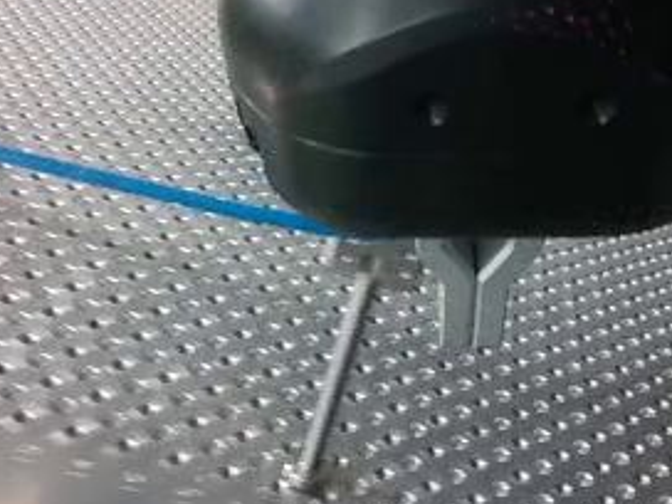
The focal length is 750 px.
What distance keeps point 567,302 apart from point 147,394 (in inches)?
10.05

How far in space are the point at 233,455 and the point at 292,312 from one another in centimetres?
9.7

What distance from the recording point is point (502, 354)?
1.286 feet

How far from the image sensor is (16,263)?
14.66 inches

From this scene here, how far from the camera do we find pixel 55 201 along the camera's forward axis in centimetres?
42.0

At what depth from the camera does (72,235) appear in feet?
1.32

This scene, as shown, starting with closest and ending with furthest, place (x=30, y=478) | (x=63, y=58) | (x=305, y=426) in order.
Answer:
(x=30, y=478) → (x=305, y=426) → (x=63, y=58)

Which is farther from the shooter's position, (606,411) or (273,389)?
(606,411)

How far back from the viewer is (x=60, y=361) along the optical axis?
326mm

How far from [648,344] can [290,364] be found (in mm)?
218

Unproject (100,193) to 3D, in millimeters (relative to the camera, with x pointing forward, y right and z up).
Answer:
(435, -130, 32)

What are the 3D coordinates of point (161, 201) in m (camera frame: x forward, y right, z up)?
(0.439, -0.097, 0.028)

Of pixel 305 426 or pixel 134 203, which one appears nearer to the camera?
pixel 305 426

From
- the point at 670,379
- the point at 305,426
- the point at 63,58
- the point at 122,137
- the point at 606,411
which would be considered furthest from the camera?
the point at 63,58

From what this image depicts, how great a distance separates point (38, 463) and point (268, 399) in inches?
3.65

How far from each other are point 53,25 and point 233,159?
0.22 m

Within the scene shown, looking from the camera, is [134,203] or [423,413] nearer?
[423,413]

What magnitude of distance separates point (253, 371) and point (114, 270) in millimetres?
93

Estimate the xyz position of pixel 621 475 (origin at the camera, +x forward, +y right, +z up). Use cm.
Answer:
(33.5, 13.3, -10.4)

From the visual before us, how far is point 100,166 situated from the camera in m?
0.46

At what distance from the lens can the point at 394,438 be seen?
32.9 centimetres

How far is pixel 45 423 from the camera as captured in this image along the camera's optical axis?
0.980ft

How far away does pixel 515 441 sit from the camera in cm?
34.2
